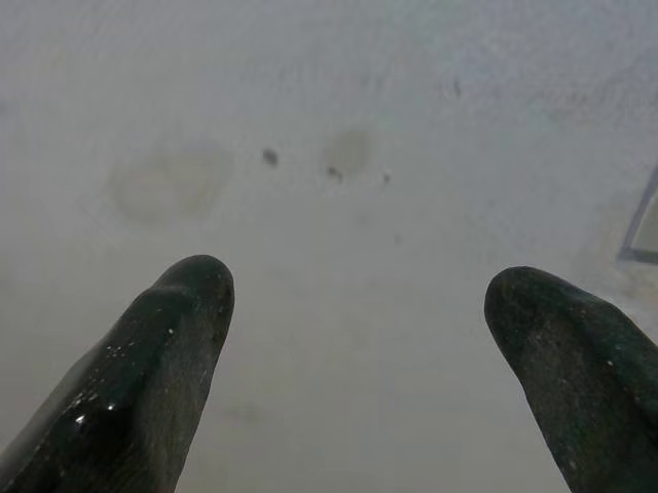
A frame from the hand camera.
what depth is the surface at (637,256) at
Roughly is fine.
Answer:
227 millimeters
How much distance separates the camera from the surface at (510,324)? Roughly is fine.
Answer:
93 millimeters
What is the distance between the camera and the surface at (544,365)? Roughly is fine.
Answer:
81 millimeters
